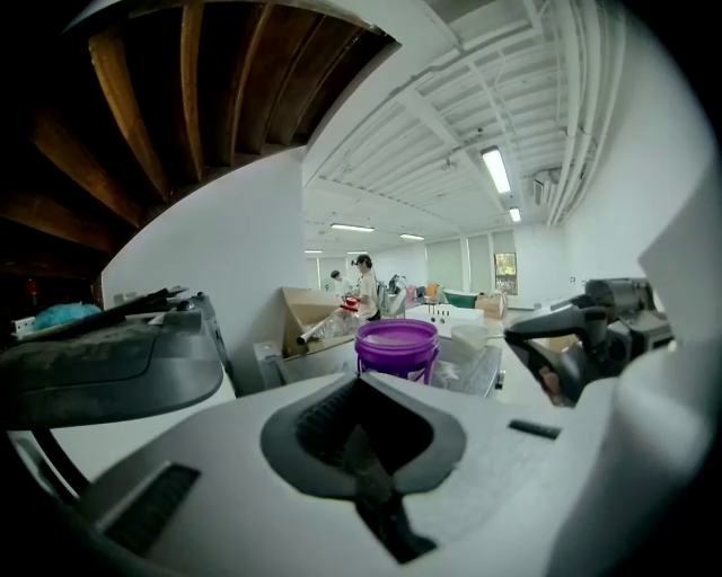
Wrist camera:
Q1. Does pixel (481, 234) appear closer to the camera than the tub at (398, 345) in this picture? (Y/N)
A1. N

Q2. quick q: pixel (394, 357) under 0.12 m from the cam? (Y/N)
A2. N

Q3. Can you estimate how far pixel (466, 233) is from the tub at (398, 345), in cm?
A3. 595.5 cm or so.

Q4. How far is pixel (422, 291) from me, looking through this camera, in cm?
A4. The camera is 576.1 cm from pixel (422, 291).

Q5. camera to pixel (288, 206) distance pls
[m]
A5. Approximately 1.398 m.

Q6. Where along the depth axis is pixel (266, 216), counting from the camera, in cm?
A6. 127.6 cm, roughly.

